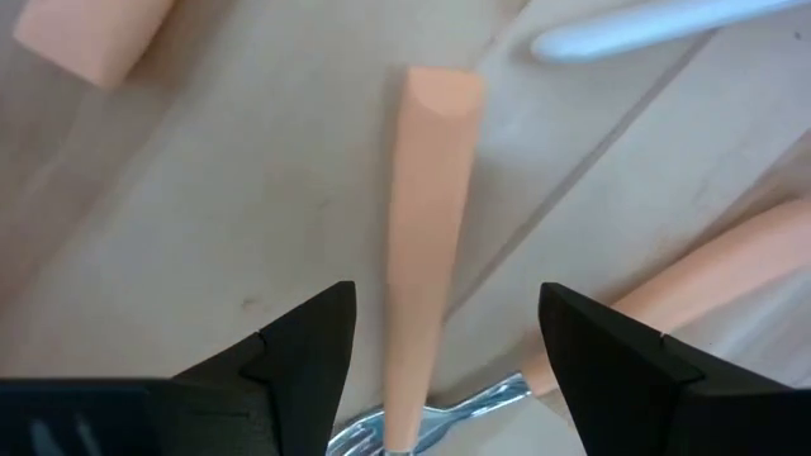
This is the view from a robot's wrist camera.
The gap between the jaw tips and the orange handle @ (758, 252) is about ten centimetres.
